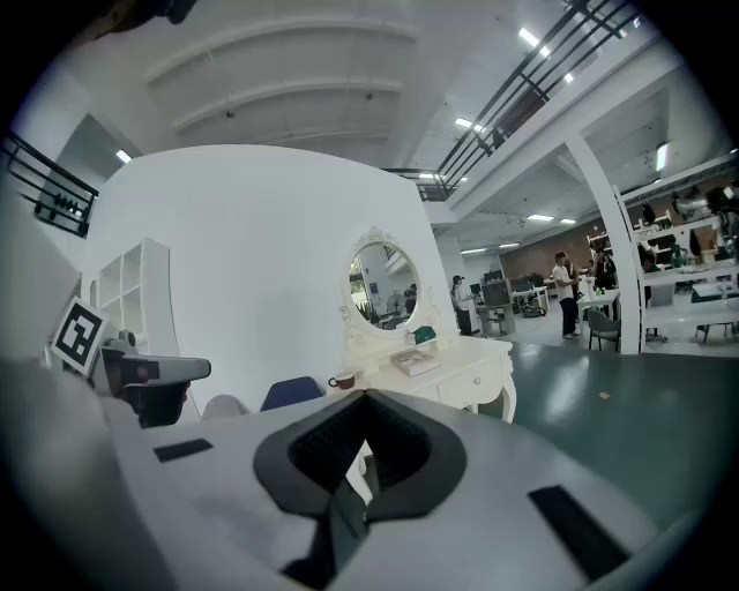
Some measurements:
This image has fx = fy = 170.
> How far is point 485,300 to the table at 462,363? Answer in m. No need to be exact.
About 4.03m
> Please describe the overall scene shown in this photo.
The photo shows a spacious indoor work area with a high ceiling and an upper level bordered by dark railings. An ornate white dressing table stands against a pale wall, with a mug and a book on top of it. On the right, several people are standing in the background among desks and equipment.
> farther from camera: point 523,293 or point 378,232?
Point 523,293
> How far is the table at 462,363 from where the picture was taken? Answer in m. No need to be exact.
About 0.74m
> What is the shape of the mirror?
An upright oval
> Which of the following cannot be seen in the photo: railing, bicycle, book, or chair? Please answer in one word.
Bicycle
